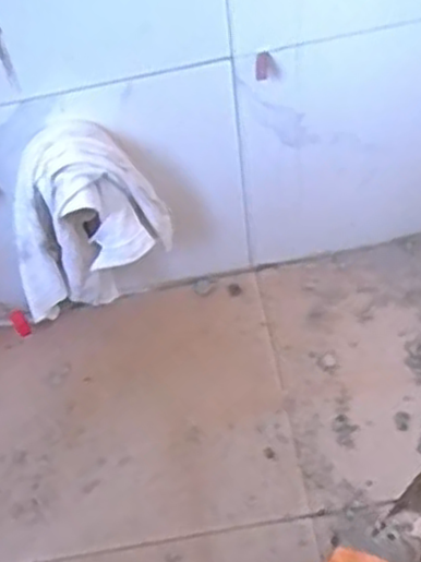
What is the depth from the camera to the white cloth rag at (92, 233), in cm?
69.2
